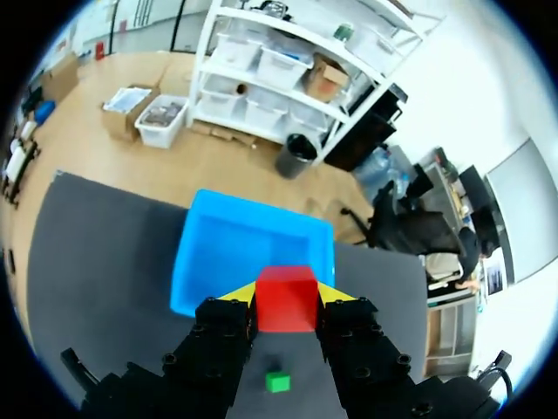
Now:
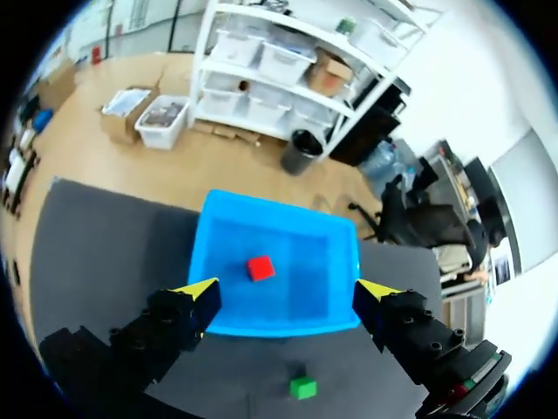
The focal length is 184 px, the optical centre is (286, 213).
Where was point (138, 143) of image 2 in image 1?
[137, 141]
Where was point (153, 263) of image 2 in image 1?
[146, 255]
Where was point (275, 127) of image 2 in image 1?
[271, 130]
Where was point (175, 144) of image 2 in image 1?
[173, 143]
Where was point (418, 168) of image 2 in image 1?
[412, 176]
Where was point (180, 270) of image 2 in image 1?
[169, 262]
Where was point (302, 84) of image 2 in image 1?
[298, 89]
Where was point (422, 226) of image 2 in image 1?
[412, 233]
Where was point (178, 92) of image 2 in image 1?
[178, 92]
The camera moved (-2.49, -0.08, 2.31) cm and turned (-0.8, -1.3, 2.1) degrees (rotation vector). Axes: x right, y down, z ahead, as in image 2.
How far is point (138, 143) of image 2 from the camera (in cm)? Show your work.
Same point in image 1: (137, 141)
Lens distortion: too large to triangulate
Depth by eye ≈ 93.3 cm
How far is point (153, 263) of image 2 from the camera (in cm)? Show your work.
Same point in image 1: (146, 255)
Lens distortion: too large to triangulate
Depth by eye ≈ 20.8 cm
